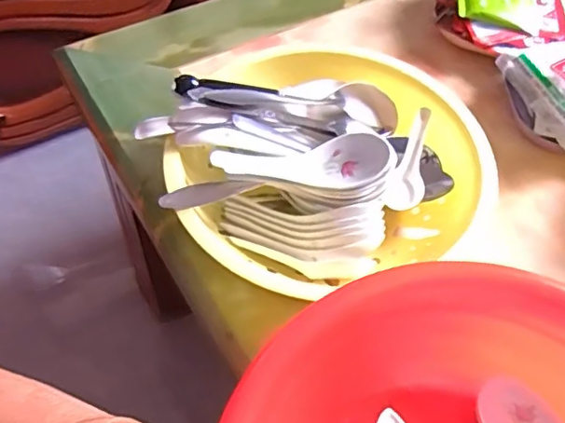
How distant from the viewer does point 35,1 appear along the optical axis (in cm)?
92.3

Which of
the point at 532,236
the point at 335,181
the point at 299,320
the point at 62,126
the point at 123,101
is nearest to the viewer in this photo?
the point at 299,320

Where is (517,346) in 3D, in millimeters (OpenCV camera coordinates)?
(158, 90, 391)

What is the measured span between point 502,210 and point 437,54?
8.31 inches

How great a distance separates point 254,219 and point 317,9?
1.047 feet

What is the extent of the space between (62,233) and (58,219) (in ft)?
0.09

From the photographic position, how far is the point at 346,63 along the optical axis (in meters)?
0.53

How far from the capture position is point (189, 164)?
0.49 m

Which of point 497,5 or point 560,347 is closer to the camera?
point 560,347

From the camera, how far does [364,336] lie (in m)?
0.38

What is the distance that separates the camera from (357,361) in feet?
1.30

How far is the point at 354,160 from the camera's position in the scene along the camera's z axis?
449 mm

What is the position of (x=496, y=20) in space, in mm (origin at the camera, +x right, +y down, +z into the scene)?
(223, -200, 608)

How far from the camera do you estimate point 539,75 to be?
54.2 centimetres

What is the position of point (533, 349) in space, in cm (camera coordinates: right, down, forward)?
(16.7, 9.2, 38.8)

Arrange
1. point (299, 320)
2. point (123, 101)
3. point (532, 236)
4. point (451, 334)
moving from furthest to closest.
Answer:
point (123, 101), point (532, 236), point (451, 334), point (299, 320)

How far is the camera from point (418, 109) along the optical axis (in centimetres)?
51.4

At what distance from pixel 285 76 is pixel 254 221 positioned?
0.471ft

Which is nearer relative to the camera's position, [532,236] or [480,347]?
[480,347]

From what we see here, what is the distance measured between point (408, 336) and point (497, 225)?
0.562 feet

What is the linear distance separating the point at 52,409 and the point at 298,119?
289mm

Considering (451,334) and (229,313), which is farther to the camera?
(229,313)

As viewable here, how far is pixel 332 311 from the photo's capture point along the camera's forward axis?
357 millimetres
